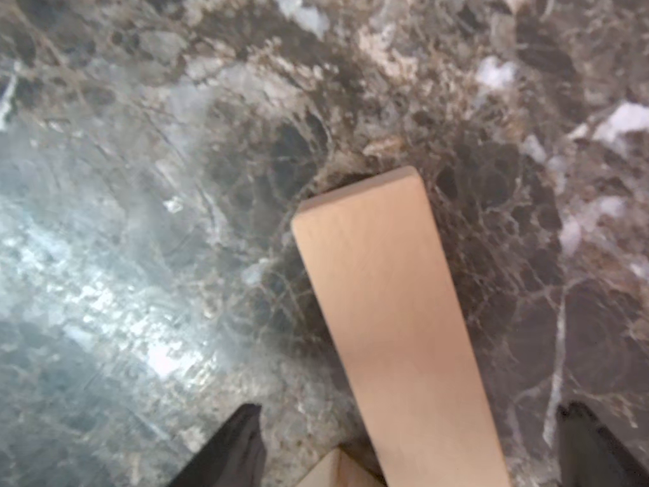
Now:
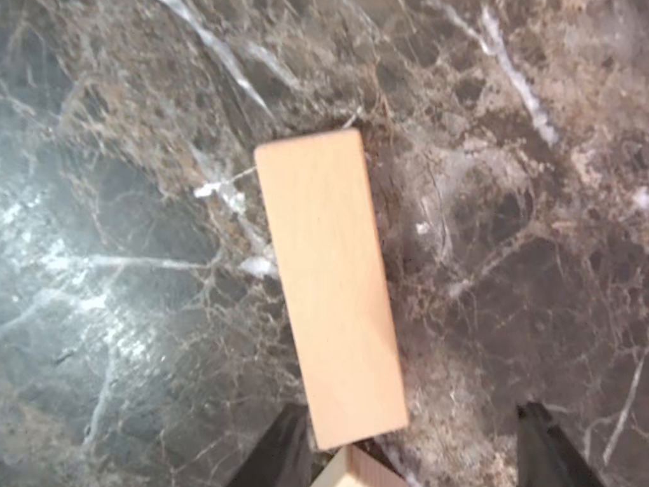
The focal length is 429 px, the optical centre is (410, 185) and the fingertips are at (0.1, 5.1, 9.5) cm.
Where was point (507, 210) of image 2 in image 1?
[289, 149]
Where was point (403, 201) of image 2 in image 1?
[132, 175]
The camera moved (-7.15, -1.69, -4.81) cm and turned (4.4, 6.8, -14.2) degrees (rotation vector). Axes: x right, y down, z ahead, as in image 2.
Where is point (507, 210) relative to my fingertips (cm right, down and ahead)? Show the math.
In image 1: (289, 149)
Lens distortion: small
With the camera's turn undone = (289, 149) rotated by (-4.4, -6.8, 14.2) degrees = (242, 145)
Shift in x = 242 − 507 = -265 px
Pixels from centre = 242 − 410 = -168 px
Depth = (focal length × move right − pixels from centre × move ahead) / shift = (429 × (-7.15) − (-168) × (-4.81)) / (-265) = (-3067.35 − 808.08) / (-265) = -3875.43 / (-265) = 14.6 cm
Right of the camera = (x − centre x) × depth / focal length = (507 − 410) × 14.6 / 429 = 3.3 cm
Down from the camera = (y − centre y) × depth / focal length = (210 − 185) × 14.6 / 429 = 0.9 cm
From the fingertips = (right, down, depth) − fingertips = (3.3, 0.9, 14.6) − (0.1, 5.1, 9.5) = (3.2, -4.2, 5.1) cm
Between the fingers? no
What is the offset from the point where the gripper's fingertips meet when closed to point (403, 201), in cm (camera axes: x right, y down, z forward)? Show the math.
In image 1: (132, 175)
Lens distortion: small
With the camera's turn undone = (132, 175) rotated by (-4.4, -6.8, 14.2) degrees = (64, 128)
Shift in x = 64 − 403 = -339 px
Pixels from centre = 64 − 410 = -346 px
Depth = (focal length × move right − pixels from centre × move ahead) / shift = (429 × (-7.15) − (-346) × (-4.81)) / (-339) = (-3067.35 − 1664.26) / (-339) = -4731.61 / (-339) = 14.0 cm
Right of the camera = (x − centre x) × depth / focal length = (403 − 410) × 14.0 / 429 = -0.2 cm
Down from the camera = (y − centre y) × depth / focal length = (201 − 185) × 14.0 / 429 = 0.5 cm
From the fingertips = (right, down, depth) − fingertips = (-0.2, 0.5, 14.0) − (0.1, 5.1, 9.5) = (-0.3, -4.6, 4.5) cm
Between the fingers? no
